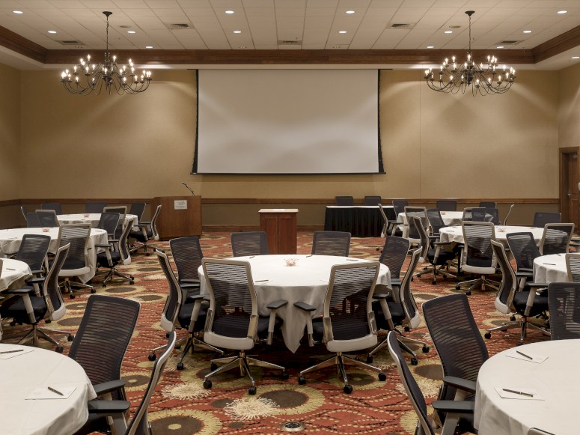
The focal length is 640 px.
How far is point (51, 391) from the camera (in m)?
2.482
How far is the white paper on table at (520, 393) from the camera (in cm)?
244.7
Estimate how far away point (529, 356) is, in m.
2.969
